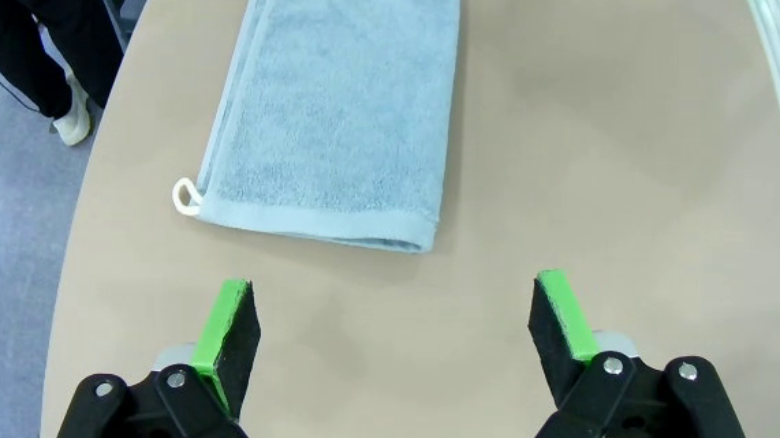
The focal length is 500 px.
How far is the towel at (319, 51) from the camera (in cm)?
40.2
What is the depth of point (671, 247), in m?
0.32
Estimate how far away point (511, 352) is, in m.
0.29
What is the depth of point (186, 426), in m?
0.08
